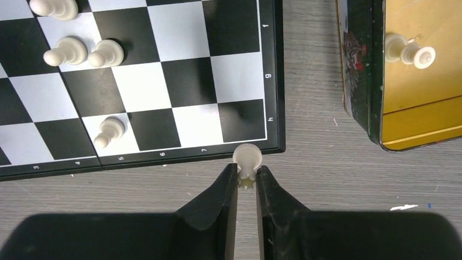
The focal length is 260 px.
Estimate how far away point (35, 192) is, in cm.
22.6
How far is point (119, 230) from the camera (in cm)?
3.2
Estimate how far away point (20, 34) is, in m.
0.151
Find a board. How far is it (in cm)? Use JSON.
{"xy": [191, 92], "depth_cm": 17.4}
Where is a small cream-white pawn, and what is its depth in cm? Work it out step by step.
Position in the image: (111, 128)
Edge pixels: (94, 140), (122, 122)
Span in the image = sqrt((122 - 94)^2 + (140 - 122)^2) = 33 px
True span ≈ 2.3 cm
Depth = focal length * true span / span in the image = 260 * 2.3 / 33 = 18.1 cm
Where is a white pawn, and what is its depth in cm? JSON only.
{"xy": [55, 5], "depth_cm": 13.6}
